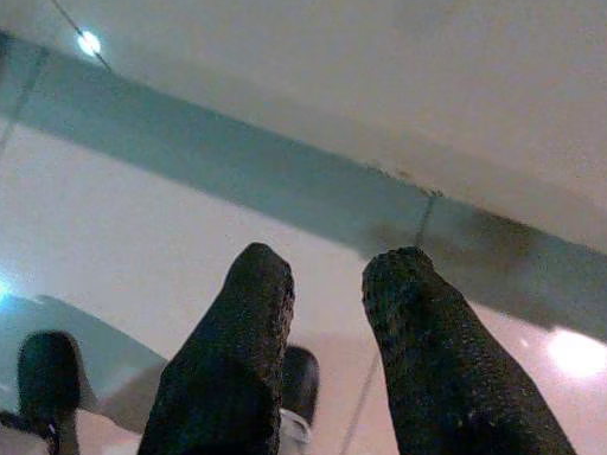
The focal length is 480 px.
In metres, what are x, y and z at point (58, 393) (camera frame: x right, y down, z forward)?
(-0.305, 0.208, 0.589)

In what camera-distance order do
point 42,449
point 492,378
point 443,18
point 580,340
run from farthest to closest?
point 580,340 → point 42,449 → point 443,18 → point 492,378

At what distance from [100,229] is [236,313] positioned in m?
0.629

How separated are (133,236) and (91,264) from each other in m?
0.067

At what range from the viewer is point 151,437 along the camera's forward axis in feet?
0.200

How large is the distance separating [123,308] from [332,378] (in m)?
0.291

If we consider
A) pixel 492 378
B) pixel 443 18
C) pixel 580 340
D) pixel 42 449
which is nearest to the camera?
pixel 492 378

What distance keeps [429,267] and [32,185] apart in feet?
2.257

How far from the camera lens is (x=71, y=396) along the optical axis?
603 mm

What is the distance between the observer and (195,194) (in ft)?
2.132

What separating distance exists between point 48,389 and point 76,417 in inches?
2.27

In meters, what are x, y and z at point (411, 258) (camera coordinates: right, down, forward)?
(0.022, 0.006, 0.097)

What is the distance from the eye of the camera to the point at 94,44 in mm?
536

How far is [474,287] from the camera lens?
2.075 feet

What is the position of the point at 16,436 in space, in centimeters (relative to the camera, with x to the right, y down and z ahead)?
(-29.1, 21.2, 47.8)

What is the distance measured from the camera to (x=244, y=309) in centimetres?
7.6

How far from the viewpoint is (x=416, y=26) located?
0.273m

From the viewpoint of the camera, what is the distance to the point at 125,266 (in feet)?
2.099

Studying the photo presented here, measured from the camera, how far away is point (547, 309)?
62.9 centimetres

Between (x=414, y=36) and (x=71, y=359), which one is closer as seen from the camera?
(x=414, y=36)

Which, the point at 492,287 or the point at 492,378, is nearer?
the point at 492,378

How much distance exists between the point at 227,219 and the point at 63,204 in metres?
0.226

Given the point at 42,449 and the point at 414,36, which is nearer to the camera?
the point at 414,36
